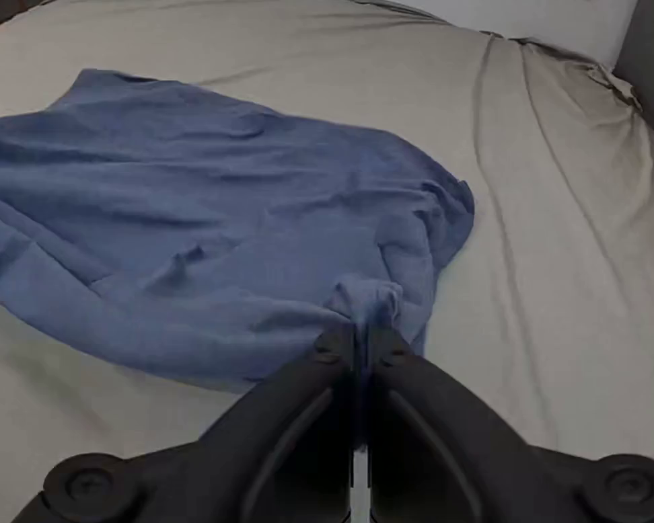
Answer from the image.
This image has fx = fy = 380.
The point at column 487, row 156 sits 0.51 m from the camera.
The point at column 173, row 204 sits 0.37 m from the camera.
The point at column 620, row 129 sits 0.63 m from the camera.
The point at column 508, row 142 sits 0.54 m from the camera.
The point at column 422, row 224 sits 0.38 m from the camera.
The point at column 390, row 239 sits 0.37 m from the camera.
